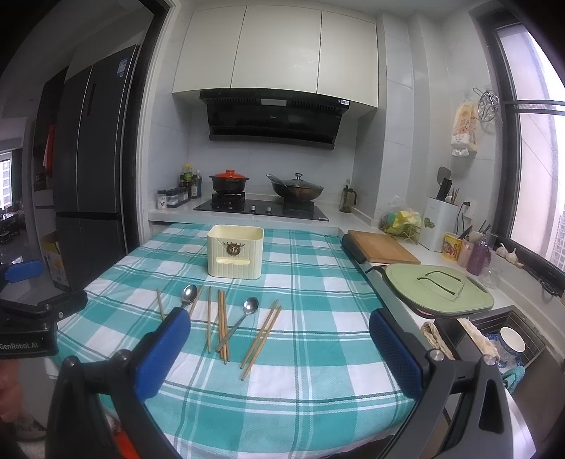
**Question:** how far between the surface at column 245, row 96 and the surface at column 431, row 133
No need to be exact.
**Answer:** ~102 cm

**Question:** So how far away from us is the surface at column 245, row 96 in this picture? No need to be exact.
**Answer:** 101 cm, roughly.

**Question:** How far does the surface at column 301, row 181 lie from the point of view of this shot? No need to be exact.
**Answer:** I'd say 125 cm.

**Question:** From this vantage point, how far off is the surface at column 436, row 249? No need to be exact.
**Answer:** It's roughly 84 cm from the lens.

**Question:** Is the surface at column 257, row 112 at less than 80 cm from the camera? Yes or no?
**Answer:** no

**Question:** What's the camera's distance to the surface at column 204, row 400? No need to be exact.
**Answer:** I'd say 25 cm.

